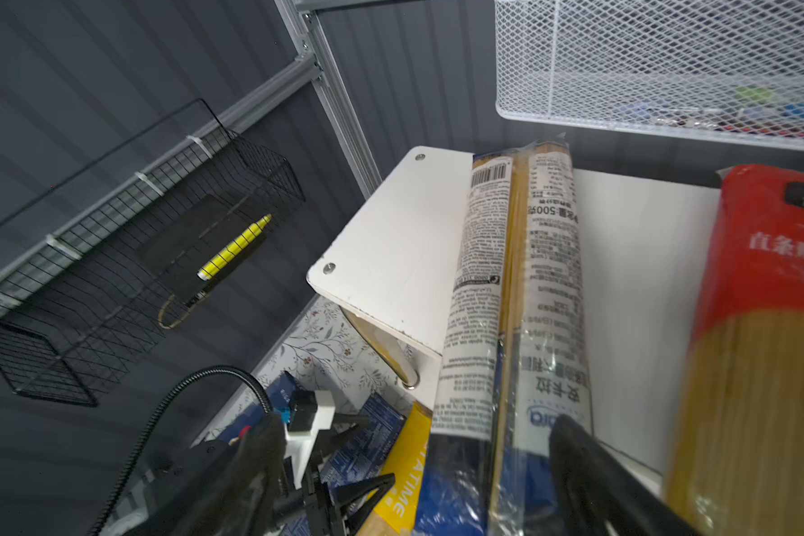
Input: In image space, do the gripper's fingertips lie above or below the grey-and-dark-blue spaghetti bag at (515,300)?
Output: Below
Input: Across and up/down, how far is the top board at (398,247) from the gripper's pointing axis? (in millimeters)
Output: Left: 21 mm / down: 25 mm
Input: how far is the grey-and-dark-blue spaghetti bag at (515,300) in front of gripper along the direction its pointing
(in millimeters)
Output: Approximately 94 mm
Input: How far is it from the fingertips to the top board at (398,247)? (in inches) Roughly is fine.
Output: Approximately 8 in
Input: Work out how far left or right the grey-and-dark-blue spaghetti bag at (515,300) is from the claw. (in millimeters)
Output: Right: 58 mm
